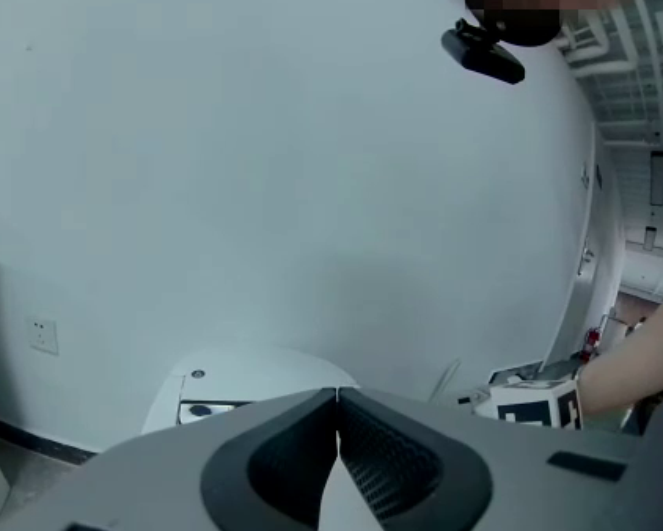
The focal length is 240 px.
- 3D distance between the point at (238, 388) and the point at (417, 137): 63.4 cm
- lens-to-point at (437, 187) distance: 56.1 cm
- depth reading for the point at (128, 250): 36.1 cm
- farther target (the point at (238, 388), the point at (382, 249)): the point at (382, 249)
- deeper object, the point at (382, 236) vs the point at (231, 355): the point at (382, 236)
